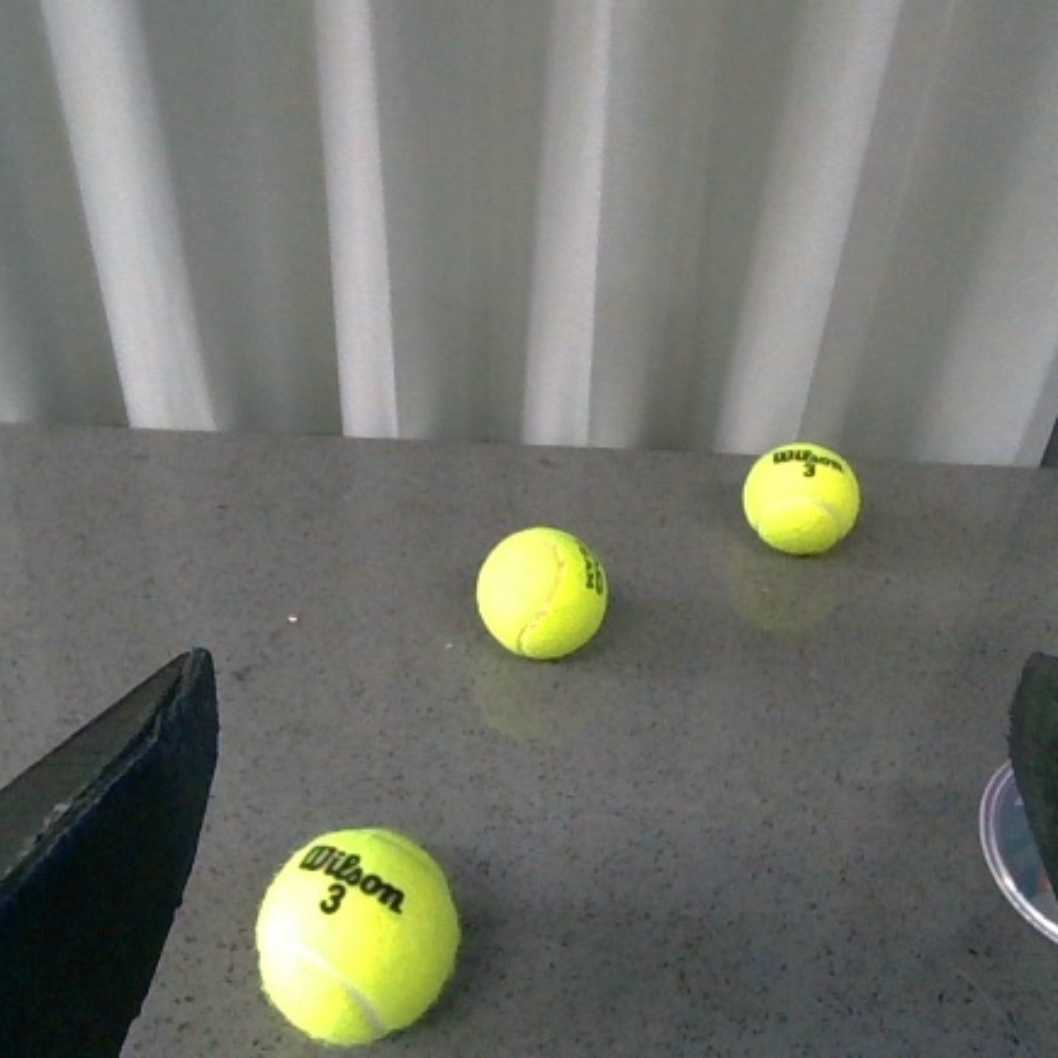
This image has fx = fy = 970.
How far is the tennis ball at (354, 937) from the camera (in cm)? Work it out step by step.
Physical size ≈ 6.6 cm
Endpoints: (256, 937), (458, 937)
Size in pixels = 458 - 256 = 202 px
Depth = focal length * physical size / size in pixels = 970 * 6.6 / 202 = 31.7 cm
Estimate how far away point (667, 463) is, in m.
0.703
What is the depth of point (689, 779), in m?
0.444
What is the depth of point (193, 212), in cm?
62.8
